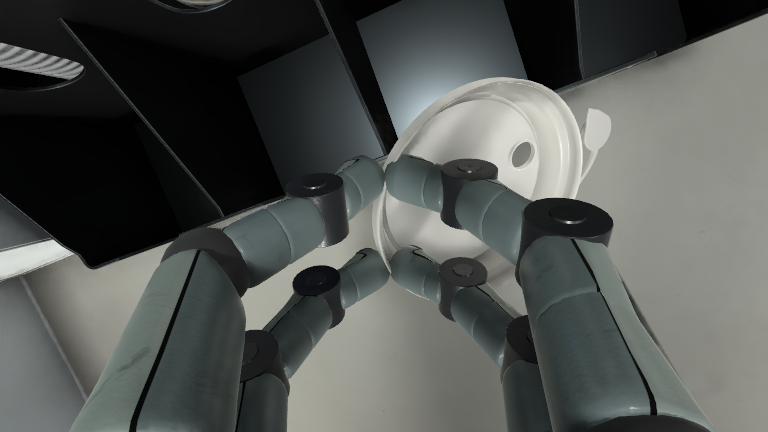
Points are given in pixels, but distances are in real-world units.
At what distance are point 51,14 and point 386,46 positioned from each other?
0.185 m

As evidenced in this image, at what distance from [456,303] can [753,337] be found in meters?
0.317

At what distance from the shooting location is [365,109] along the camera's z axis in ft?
0.599

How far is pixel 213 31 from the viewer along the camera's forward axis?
0.210 m

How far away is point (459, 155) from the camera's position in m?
0.146

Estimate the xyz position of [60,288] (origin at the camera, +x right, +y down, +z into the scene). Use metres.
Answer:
(-0.319, 0.071, 0.369)

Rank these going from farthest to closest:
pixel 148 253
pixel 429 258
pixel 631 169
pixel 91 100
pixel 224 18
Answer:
pixel 148 253 → pixel 631 169 → pixel 91 100 → pixel 224 18 → pixel 429 258

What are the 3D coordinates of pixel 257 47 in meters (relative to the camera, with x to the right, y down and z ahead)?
(-0.085, -0.113, 0.251)

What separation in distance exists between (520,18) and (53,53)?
251mm

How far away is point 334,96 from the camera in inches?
11.09

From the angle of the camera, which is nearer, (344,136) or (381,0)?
(381,0)

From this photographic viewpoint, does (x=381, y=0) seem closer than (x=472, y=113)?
No

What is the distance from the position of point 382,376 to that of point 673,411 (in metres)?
0.321

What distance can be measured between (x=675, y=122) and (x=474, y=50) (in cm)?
15.3

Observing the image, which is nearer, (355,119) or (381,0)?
(381,0)

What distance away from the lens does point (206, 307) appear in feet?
0.206

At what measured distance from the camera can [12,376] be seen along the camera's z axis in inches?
13.36

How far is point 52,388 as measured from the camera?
365mm

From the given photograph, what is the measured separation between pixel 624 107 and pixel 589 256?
0.848ft

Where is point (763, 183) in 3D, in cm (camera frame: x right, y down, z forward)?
(27.0, -2.3, 26.7)

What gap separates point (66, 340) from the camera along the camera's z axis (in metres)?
0.380

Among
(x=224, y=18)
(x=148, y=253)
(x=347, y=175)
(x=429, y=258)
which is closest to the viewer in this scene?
(x=347, y=175)

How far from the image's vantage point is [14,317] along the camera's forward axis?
0.356 m
